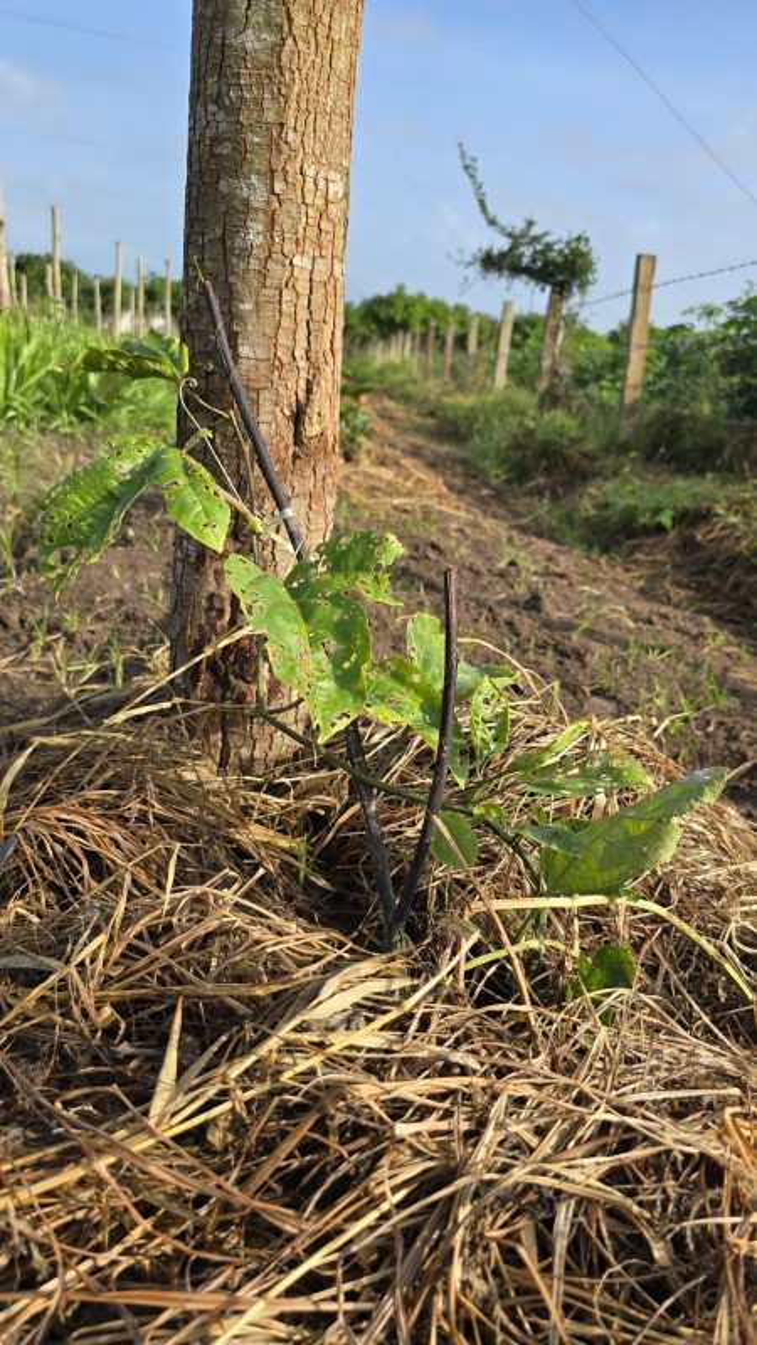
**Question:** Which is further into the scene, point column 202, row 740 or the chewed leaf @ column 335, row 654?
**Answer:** Point column 202, row 740.

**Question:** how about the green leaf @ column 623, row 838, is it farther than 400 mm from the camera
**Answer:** Yes.

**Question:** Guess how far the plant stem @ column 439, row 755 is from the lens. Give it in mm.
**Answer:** 896 mm.

